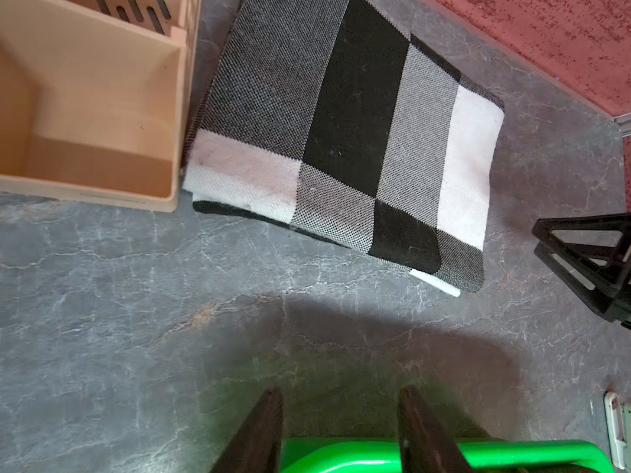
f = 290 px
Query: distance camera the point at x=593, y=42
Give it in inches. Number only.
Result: 15.8
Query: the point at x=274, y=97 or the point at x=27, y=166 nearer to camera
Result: point at x=27, y=166
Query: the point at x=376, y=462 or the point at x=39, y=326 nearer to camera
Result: point at x=376, y=462
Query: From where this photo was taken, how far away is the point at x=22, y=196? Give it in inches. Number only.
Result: 7.6
